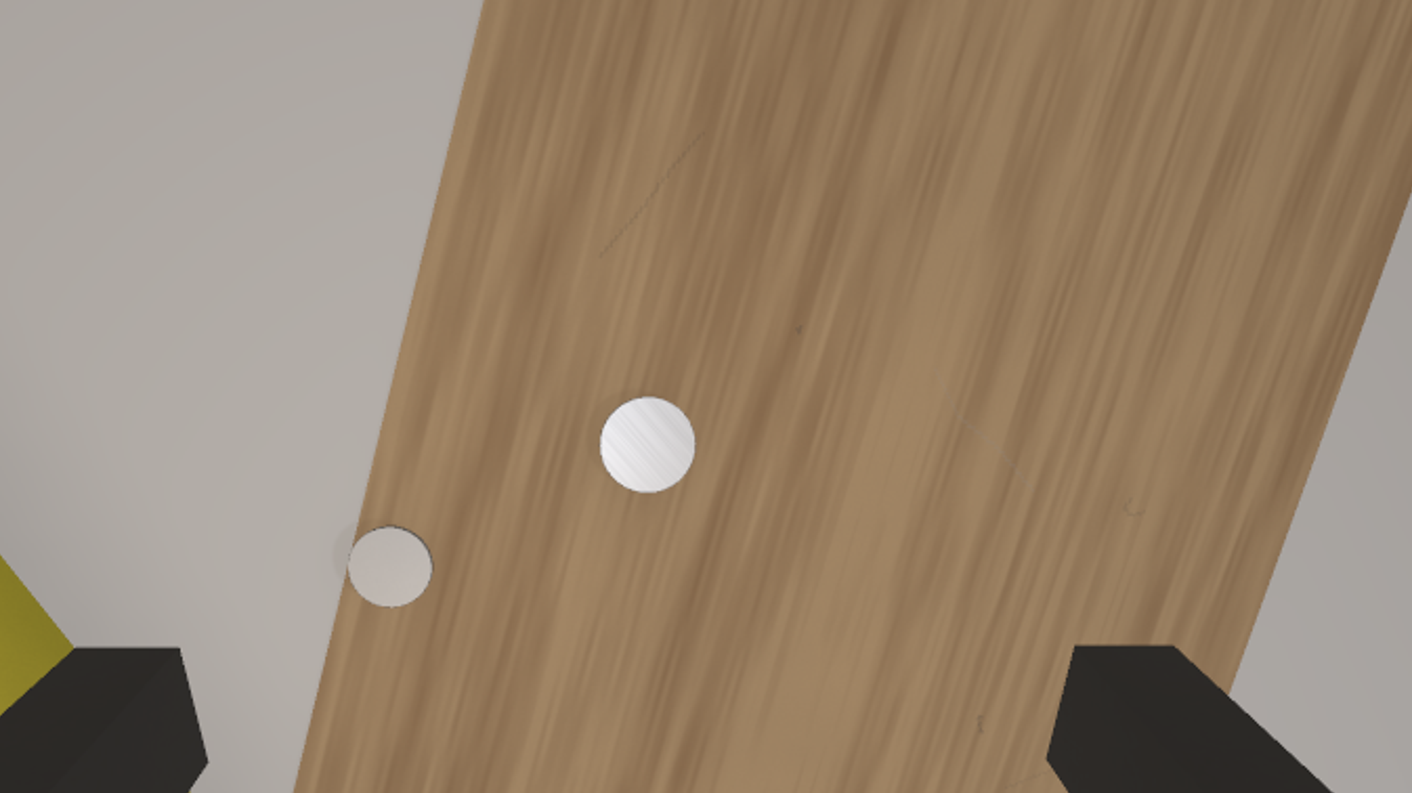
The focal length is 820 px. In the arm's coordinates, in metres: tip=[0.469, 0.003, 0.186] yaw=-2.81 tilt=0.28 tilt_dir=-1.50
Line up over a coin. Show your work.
Coin: pixel (647, 443)
Where the gripper would land: (596, 521)
Error right in the image ≈ 0.012 m
Error up in the image ≈ 0.019 m
Image right, in the arm's axes = (cos(yaw), sin(yaw)) = (cos(-2.81), sin(-2.81)) = (-0.946, -0.326)
Image up, in the arm's axes = (-sin(yaw), cos(yaw)) = (0.326, -0.946)
Move = error right * image right + error up * image up = 0.012 * (-0.946, -0.326) + 0.019 * (0.326, -0.946) = (-0.005, -0.022) m
Target = tip + move = (0.469, 0.003) + (-0.005, -0.022) = (0.464, -0.019) m
Distance to move = sqrt((-0.005)^2 + (-0.022)^2) = 0.023 m
Lined up to begin with (within 0.02 m)? 0.023 >= 0.02, so no
